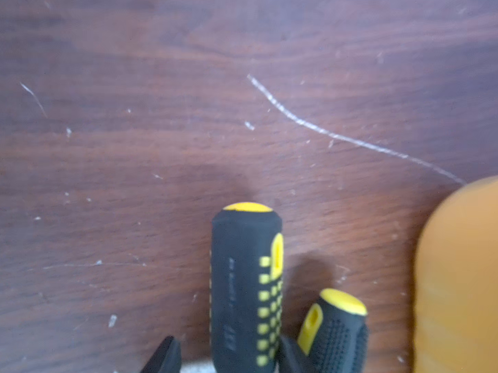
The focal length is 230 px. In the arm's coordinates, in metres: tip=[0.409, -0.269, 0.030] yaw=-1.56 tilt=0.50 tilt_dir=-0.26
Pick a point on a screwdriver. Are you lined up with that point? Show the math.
Screwdriver: at (245, 289)
Where the gripper would land: (226, 340)
Error right in the image ≈ 0.003 m
Error up in the image ≈ 0.025 m
Image right, in the arm's axes = (cos(yaw), sin(yaw)) = (cos(-1.56), sin(-1.56)) = (0.011, -1.000)
Image up, in the arm's axes = (-sin(yaw), cos(yaw)) = (1.000, 0.011)
Move = error right × image right + error up × image up = 0.003 × (0.011, -1.000) + 0.025 × (1.000, 0.011) = (0.025, -0.003) m
Target = tip + move = (0.409, -0.269) + (0.025, -0.003) = (0.434, -0.272) m
Length of the move = √(0.025² + (-0.003)²) = 0.025 m
Lined up (within 0.02 m)? 0.025 ≥ 0.02, so no
